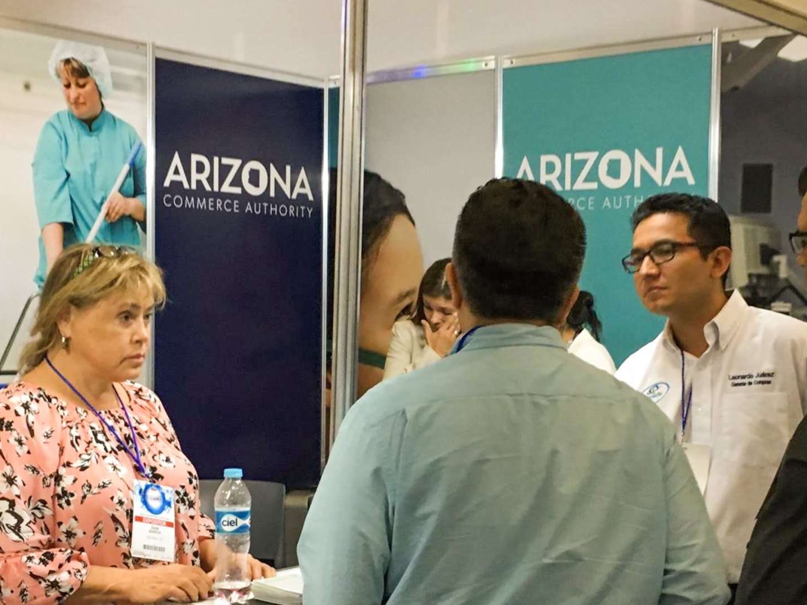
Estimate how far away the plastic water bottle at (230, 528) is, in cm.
225.0
